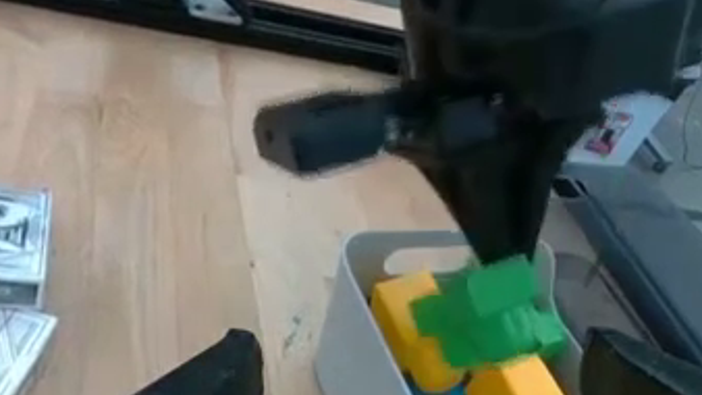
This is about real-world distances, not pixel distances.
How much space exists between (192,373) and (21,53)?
1.705 ft

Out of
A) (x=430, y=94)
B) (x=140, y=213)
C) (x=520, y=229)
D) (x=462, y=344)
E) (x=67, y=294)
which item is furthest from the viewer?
(x=140, y=213)

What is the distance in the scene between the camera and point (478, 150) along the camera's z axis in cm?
25.1

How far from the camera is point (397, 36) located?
745 millimetres

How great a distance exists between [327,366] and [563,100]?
0.198 meters

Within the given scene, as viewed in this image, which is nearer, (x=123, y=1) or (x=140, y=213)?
(x=140, y=213)

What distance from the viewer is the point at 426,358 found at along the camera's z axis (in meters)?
0.321

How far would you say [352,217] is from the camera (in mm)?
493

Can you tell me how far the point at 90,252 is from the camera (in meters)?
0.388

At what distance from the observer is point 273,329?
0.384 m

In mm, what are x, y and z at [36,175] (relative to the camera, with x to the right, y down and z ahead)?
(-198, -13, 424)

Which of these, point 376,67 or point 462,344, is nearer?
point 462,344

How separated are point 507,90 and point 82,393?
23.8cm

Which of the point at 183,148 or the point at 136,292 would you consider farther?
the point at 183,148

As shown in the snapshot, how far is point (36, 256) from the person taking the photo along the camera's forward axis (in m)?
0.330

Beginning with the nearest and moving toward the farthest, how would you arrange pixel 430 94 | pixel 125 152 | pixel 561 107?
pixel 561 107 → pixel 430 94 → pixel 125 152

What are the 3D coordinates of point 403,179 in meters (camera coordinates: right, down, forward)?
(0.043, -0.014, 0.556)

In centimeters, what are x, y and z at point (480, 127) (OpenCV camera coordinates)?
(4.7, -2.5, 24.8)

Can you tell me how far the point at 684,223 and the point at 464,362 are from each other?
256mm

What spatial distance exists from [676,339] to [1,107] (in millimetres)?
501

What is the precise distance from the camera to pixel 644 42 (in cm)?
20.9

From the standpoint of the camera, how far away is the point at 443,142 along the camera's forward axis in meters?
0.244

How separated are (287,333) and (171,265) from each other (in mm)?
82
